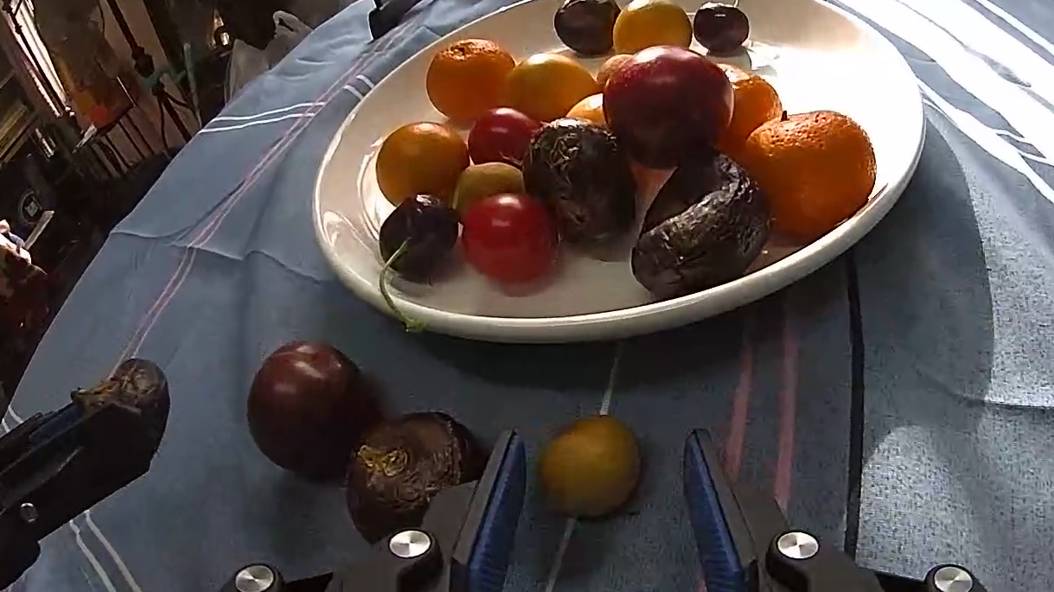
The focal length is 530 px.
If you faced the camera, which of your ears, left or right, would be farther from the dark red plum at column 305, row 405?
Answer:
left
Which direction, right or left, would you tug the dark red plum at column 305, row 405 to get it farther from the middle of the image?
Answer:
left
